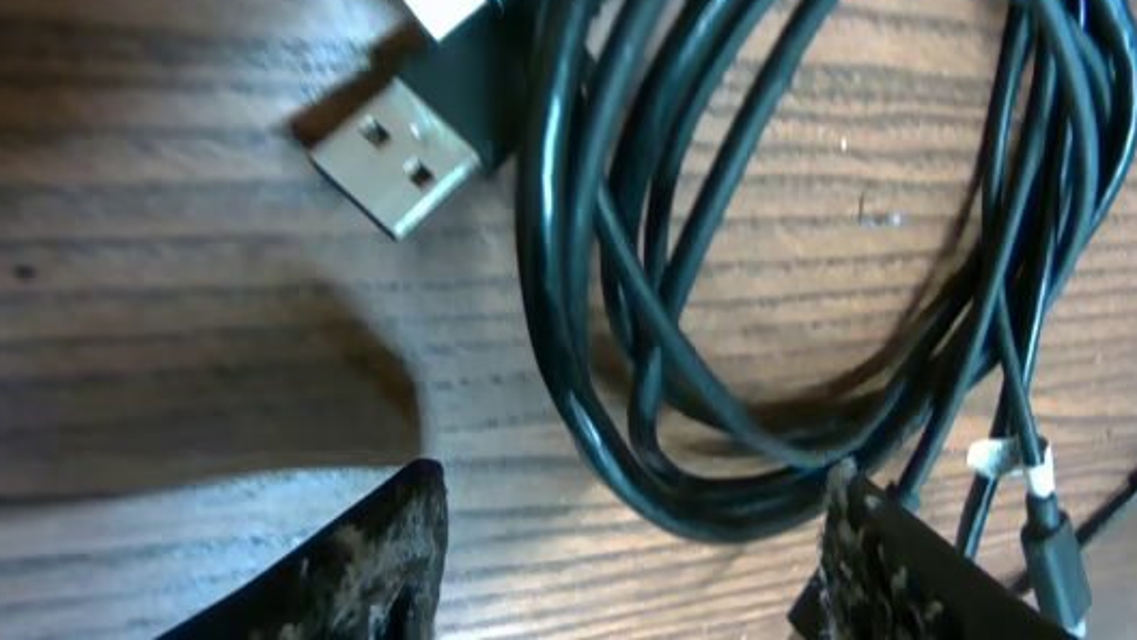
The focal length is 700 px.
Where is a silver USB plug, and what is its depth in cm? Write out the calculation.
Pixel: (397, 158)
Opposite edges: (355, 113), (436, 203)
Span in pixels = sqrt((436 - 355)^2 + (203 - 113)^2) = 121 px
Physical span: about 1.2 cm
Distance = focal length * physical span / span in pixels = 700 * 1.2 / 121 = 6.9 cm
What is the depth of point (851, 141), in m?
0.12
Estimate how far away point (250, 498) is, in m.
0.09
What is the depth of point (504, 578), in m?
0.12
